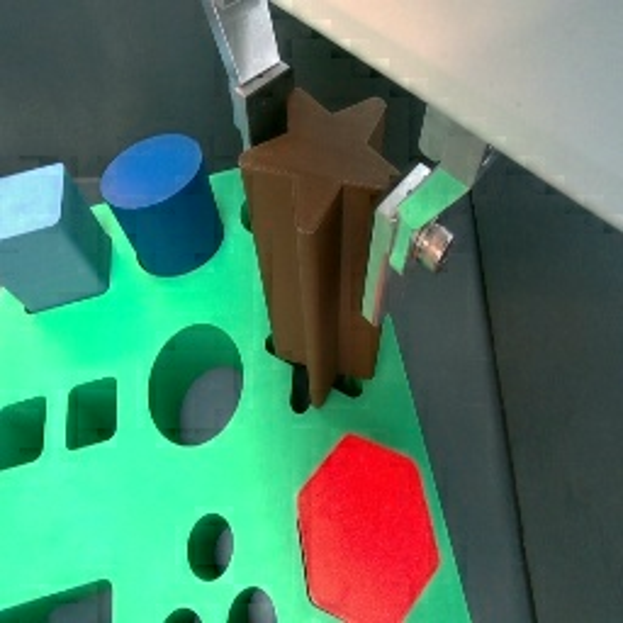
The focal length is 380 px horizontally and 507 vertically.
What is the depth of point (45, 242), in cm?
19.2
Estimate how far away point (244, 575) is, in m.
0.17
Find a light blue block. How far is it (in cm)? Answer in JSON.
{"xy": [35, 232], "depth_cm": 18.7}
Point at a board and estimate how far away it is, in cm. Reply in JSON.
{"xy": [147, 500], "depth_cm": 18.7}
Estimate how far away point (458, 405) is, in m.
0.25
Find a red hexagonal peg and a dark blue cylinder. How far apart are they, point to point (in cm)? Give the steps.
Red hexagonal peg: at (368, 524), depth ≈ 13.1 cm
Dark blue cylinder: at (161, 195), depth ≈ 18.9 cm
Offset in the image plane ≈ 13.6 cm
Depth offset = 18.9 - 13.1 = 5.8 cm
Distance = √(offset in the image plane² + depth offset²) = √(13.6² + 5.8²) = 14.8 cm
